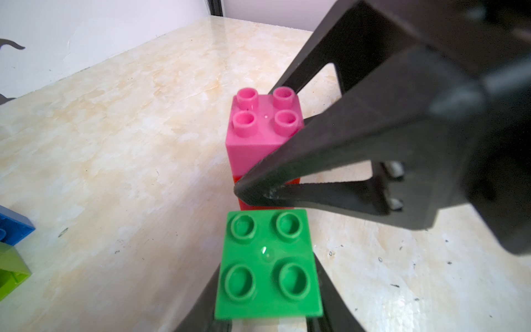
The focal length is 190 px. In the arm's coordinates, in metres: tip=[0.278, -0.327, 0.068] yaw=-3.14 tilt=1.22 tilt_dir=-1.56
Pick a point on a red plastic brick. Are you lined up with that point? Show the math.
Red plastic brick: at (237, 177)
Where the gripper would land if lowered straight down: (267, 264)
Error right in the picture: about -0.014 m
Error up in the picture: about 0.025 m
Picture right, in the arm's axes = (cos(yaw), sin(yaw)) = (cos(-3.14), sin(-3.14)) = (-1.000, -0.002)
Picture up, in the arm's axes = (-sin(yaw), cos(yaw)) = (0.002, -1.000)
Move = error right * picture right + error up * picture up = -0.014 * (-1.000, -0.002) + 0.025 * (0.002, -1.000) = (0.014, -0.025) m
New position = tip + move = (0.278, -0.327) + (0.014, -0.025) = (0.292, -0.352) m
Length of the move = sqrt(0.014^2 + (-0.025)^2) = 0.029 m
Lined up (within 0.02 m)? 0.029 >= 0.02, so no
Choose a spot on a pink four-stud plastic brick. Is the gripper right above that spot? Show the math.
Pink four-stud plastic brick: at (259, 137)
Where the gripper would land if lowered straight down: (267, 264)
Error right in the picture: about -0.002 m
Error up in the picture: about 0.029 m
Picture right, in the arm's axes = (cos(yaw), sin(yaw)) = (cos(-3.14), sin(-3.14)) = (-1.000, -0.002)
Picture up, in the arm's axes = (-sin(yaw), cos(yaw)) = (0.002, -1.000)
Move = error right * picture right + error up * picture up = -0.002 * (-1.000, -0.002) + 0.029 * (0.002, -1.000) = (0.002, -0.029) m
New position = tip + move = (0.278, -0.327) + (0.002, -0.029) = (0.280, -0.356) m
Length of the move = sqrt(0.002^2 + (-0.029)^2) = 0.029 m
Lined up (within 0.02 m)? 0.029 >= 0.02, so no
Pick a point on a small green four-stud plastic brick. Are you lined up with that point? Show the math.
Small green four-stud plastic brick: at (268, 264)
Where the gripper would land if lowered straight down: (267, 264)
Error right in the picture: about 0.001 m
Error up in the picture: about -0.010 m
Picture right, in the arm's axes = (cos(yaw), sin(yaw)) = (cos(-3.14), sin(-3.14)) = (-1.000, -0.002)
Picture up, in the arm's axes = (-sin(yaw), cos(yaw)) = (0.002, -1.000)
Move = error right * picture right + error up * picture up = 0.001 * (-1.000, -0.002) + (-0.010) * (0.002, -1.000) = (-0.001, 0.010) m
New position = tip + move = (0.278, -0.327) + (-0.001, 0.010) = (0.277, -0.317) m
Length of the move = sqrt((-0.001)^2 + 0.010^2) = 0.010 m
Lined up (within 0.02 m)? 0.010 < 0.02, so yes
